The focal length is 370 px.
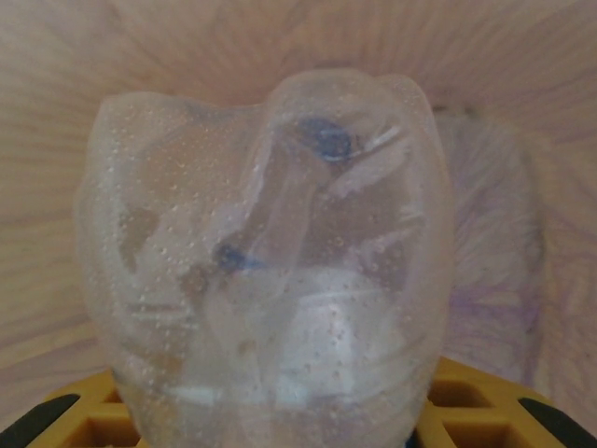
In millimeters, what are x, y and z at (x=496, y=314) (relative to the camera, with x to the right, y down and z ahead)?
(108, 50, 197)

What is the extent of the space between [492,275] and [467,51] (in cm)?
12.4

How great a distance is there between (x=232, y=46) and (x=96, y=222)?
0.238 feet

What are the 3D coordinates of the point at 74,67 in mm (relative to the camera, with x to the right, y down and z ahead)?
(-60, -42, 99)

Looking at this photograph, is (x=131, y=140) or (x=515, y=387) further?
(x=131, y=140)

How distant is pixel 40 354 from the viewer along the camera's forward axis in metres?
0.198

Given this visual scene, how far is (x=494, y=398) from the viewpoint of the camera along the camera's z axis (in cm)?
6.2

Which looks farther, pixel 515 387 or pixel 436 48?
pixel 436 48

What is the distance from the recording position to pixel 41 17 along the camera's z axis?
0.256ft

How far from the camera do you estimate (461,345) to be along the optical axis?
20.0 cm

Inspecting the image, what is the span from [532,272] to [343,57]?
15.2 cm

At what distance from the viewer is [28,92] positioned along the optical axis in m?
0.098

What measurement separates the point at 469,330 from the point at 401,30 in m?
0.162

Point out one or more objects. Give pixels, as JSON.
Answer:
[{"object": "clear crumpled bottle", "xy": [271, 271]}]

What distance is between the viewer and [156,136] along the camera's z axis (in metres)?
0.128

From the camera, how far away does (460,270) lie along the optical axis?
19.7 cm

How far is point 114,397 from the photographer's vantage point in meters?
0.064

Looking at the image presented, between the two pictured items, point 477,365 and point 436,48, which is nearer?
point 436,48
